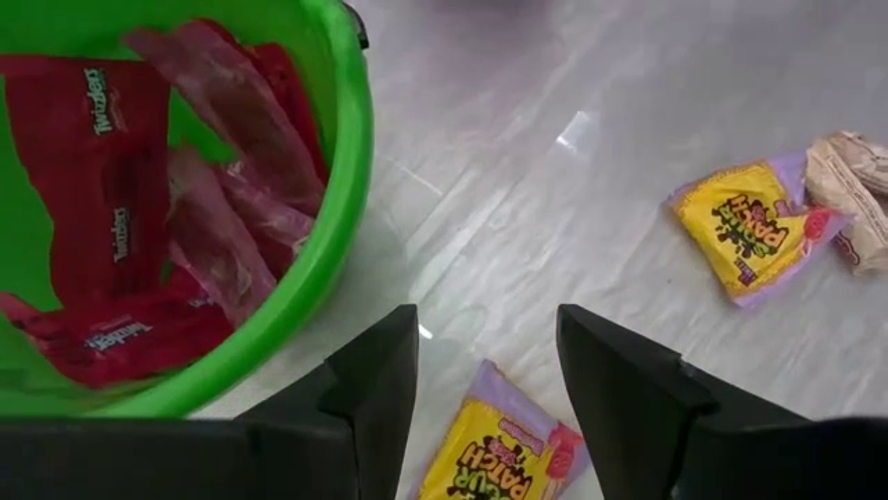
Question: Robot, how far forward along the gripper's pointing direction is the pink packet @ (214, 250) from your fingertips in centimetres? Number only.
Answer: 10.9

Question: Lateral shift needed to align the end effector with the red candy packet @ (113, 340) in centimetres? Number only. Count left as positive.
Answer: 13.7

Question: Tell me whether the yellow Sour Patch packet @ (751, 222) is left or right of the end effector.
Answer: right

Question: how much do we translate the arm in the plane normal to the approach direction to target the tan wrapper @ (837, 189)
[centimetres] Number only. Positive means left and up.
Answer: (-20.9, 0.4)

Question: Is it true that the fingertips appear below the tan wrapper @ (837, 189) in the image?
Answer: yes

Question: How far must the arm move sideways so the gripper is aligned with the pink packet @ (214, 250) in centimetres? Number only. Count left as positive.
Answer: 12.5

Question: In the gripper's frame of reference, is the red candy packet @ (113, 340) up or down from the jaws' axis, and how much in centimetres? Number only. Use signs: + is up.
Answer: -3.3

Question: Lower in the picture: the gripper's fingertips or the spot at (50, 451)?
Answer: the spot at (50, 451)

